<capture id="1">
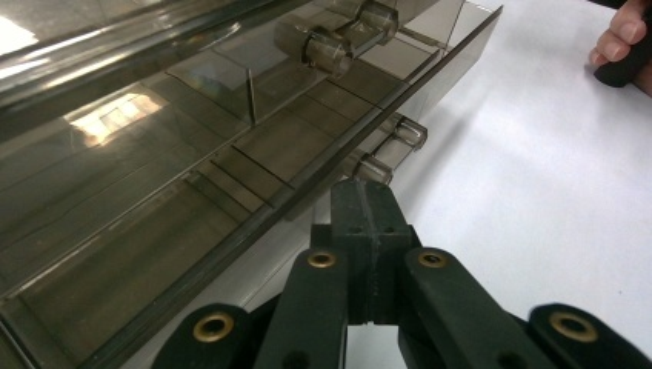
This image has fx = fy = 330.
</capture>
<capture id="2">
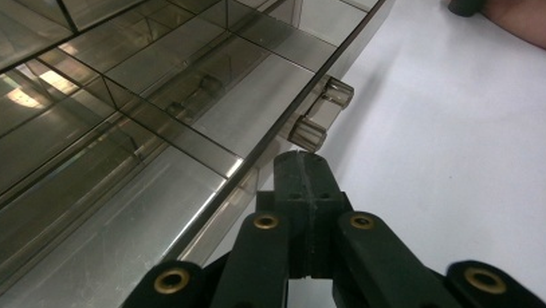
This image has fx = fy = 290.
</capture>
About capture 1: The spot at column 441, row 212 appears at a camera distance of 16.9 centimeters.
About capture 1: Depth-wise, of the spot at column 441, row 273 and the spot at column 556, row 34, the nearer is the spot at column 441, row 273.
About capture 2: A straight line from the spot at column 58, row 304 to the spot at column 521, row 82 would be 30.5 centimeters long.
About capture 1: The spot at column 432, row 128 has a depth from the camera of 20.8 centimeters.
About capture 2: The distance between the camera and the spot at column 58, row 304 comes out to 10.7 centimeters.
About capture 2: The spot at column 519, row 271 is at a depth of 13.3 centimeters.
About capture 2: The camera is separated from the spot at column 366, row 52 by 21.8 centimeters.
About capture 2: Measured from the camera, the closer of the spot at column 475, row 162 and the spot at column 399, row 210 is the spot at column 399, row 210.
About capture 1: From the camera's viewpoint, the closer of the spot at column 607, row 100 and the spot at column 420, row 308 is the spot at column 420, row 308.
